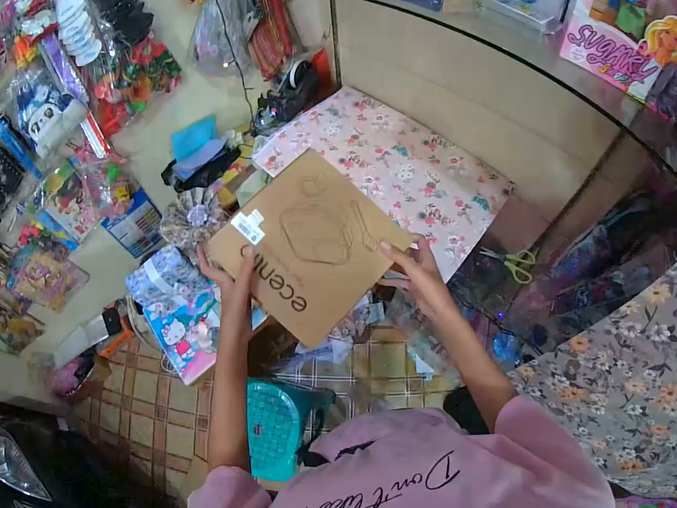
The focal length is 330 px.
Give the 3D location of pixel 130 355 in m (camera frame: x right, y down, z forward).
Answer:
(-1.119, 0.566, 1.437)

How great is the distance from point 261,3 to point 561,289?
963mm

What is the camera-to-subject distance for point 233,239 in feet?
1.418

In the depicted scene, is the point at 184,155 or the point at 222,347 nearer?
the point at 222,347

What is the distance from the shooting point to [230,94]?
1217 mm

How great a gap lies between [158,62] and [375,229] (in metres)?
0.943

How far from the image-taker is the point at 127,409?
1.294 m

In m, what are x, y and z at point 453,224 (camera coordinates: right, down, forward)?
(0.220, -0.055, 0.594)

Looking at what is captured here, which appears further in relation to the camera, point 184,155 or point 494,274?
point 184,155

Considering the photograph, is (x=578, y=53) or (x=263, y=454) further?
(x=263, y=454)

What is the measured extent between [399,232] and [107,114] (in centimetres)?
96.9

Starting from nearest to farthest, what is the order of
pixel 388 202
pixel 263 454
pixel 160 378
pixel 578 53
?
pixel 578 53 < pixel 388 202 < pixel 263 454 < pixel 160 378

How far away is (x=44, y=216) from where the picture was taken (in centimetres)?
89.1

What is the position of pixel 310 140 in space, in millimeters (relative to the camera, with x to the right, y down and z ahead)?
(-65, -259, 710)

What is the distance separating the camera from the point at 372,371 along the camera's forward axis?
1.415 m

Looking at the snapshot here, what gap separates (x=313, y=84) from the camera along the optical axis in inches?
29.60

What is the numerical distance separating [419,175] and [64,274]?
153.0 cm

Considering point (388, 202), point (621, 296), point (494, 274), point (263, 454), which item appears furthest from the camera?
point (263, 454)

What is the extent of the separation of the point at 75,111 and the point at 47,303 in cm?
100.3

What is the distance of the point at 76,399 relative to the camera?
3.928 feet

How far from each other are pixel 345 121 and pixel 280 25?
0.322 meters

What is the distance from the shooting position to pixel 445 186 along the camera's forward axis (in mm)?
634

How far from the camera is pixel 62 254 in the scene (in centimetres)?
103.6
